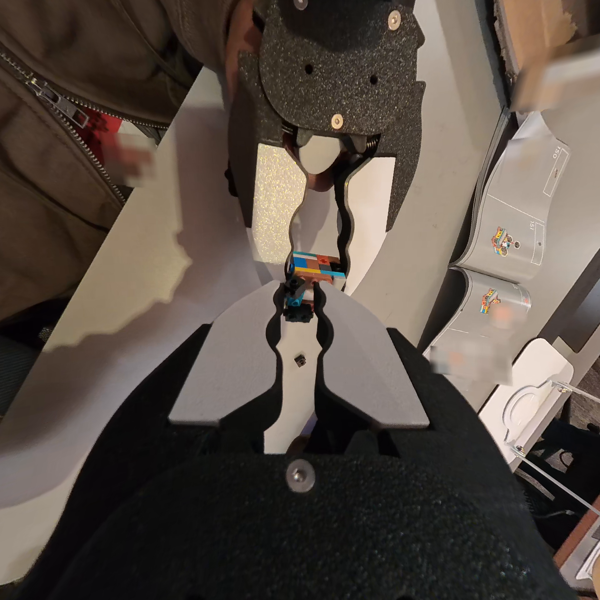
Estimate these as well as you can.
distance the spot at pixel (397, 198) and the spot at pixel (22, 466)
Answer in m.

0.392 m

Is the spot at pixel (484, 63) farther from the camera than the spot at pixel (397, 198), or is it the other way around?

the spot at pixel (484, 63)

Along the viewing direction, how far away is the spot at pixel (84, 392)? Answer in m.

0.236 m

Is the spot at pixel (22, 466) out past 0.1 m from the camera? Answer yes or no.

yes

Check whether the distance from the camera to the spot at pixel (408, 18) is below 0.05 m. Answer yes or no.

no

